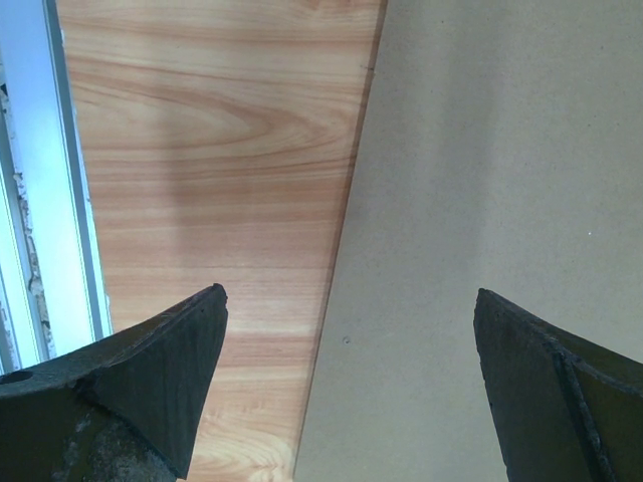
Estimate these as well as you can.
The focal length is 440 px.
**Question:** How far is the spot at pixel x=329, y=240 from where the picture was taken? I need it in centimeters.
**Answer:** 21.4 cm from the camera.

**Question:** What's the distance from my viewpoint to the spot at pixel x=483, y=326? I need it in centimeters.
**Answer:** It's about 13.4 cm away.

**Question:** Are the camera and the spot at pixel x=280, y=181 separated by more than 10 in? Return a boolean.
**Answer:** false

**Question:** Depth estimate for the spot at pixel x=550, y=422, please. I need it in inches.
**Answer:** The camera is 3.5 in from the spot at pixel x=550, y=422.

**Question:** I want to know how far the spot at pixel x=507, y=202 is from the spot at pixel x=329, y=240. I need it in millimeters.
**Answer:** Straight line: 92 mm.

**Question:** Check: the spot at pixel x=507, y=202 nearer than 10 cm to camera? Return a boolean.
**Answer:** false

